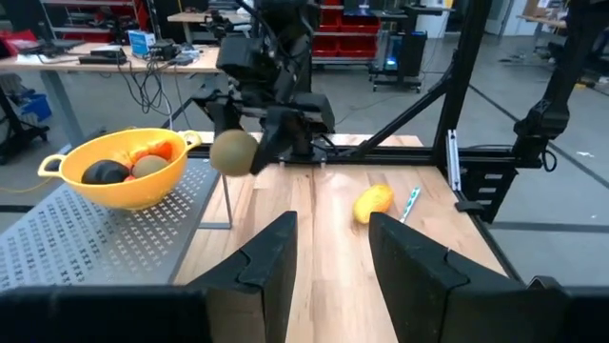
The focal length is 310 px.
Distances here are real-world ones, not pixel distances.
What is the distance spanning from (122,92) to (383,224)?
431.0cm

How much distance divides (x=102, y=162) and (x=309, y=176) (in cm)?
46.7

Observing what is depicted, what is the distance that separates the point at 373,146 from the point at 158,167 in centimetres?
54.8

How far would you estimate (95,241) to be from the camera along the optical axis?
0.368 metres

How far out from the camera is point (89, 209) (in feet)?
1.378

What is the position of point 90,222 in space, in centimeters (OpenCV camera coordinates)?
(-28.2, 6.3, 39.8)

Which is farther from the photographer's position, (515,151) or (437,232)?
(515,151)

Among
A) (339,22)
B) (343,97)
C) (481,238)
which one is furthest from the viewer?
(339,22)

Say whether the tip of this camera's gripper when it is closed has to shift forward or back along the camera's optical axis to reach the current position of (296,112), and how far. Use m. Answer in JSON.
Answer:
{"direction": "forward", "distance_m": 0.230}

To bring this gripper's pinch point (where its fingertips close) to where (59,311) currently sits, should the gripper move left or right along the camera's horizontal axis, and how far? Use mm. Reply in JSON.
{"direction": "left", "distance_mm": 38}

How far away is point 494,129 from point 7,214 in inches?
158.24

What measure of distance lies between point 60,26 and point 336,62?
3796mm

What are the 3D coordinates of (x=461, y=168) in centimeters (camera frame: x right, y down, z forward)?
(41.2, -1.7, 81.9)

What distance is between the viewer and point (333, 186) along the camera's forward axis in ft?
2.438

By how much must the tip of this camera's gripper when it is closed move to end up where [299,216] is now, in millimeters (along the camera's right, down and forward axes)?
(-26, 69, 537)

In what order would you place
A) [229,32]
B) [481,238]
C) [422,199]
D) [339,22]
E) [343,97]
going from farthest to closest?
[339,22] → [343,97] → [229,32] → [422,199] → [481,238]

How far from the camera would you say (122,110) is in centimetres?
319.1

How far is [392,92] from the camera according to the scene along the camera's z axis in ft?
13.209

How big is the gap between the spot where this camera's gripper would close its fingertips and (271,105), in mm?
271

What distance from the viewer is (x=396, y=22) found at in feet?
12.335

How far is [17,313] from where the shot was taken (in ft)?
0.112

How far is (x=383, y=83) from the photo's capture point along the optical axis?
13.872 ft

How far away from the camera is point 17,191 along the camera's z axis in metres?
2.097

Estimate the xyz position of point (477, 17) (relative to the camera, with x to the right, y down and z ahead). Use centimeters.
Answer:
(35.5, -32.7, 63.6)

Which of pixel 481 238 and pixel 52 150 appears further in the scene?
pixel 52 150

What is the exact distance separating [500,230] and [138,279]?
2078 millimetres

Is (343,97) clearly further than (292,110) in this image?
Yes
